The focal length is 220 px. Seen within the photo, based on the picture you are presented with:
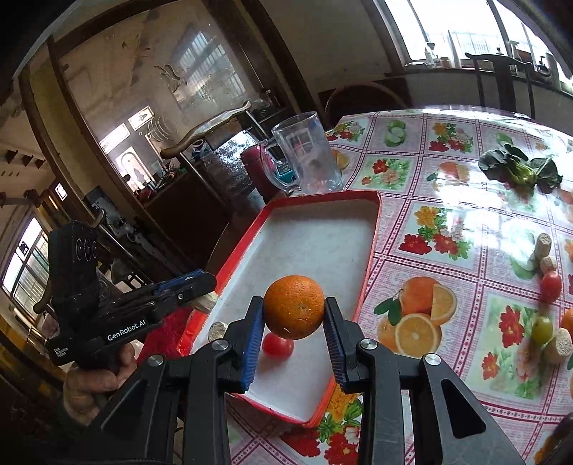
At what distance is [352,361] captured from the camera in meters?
0.073

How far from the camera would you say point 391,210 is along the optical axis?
0.298 m

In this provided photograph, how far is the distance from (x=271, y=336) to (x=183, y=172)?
113.6cm

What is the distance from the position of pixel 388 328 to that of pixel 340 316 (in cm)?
12.1

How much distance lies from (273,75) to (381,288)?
1.673 meters

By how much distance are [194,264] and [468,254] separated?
1.334 metres

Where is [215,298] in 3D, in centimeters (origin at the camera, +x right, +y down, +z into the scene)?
(-7.6, 5.2, 20.5)

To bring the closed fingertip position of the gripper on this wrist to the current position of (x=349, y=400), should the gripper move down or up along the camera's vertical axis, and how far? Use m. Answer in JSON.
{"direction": "down", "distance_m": 0.100}

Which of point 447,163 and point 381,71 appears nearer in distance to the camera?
point 447,163

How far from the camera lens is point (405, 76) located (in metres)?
1.036

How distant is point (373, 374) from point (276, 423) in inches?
6.56

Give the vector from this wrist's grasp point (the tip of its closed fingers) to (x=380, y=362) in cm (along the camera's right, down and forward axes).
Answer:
(3.1, 0.5, -6.2)

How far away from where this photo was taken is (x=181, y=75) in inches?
38.37

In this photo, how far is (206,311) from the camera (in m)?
0.203

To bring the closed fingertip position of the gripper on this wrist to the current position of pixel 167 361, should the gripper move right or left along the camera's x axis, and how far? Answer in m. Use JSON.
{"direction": "left", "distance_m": 0.049}

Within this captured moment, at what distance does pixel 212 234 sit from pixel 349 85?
4.950 feet

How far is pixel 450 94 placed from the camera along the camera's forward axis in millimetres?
893

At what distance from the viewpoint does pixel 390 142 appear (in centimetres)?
39.2

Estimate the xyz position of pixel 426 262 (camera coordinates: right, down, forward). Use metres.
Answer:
(0.153, 0.018, 0.218)

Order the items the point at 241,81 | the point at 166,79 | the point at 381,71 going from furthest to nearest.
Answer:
1. the point at 241,81
2. the point at 381,71
3. the point at 166,79

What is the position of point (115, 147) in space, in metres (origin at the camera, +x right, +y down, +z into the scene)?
(-1.357, -0.760, 1.159)

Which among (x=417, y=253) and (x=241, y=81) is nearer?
(x=417, y=253)

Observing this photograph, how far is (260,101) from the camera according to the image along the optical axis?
1.267 m

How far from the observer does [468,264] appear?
187 mm

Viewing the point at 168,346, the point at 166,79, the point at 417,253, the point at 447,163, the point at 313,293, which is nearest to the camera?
the point at 313,293

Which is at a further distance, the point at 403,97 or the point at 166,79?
the point at 403,97

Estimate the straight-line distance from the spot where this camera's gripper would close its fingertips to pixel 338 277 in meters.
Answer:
0.139
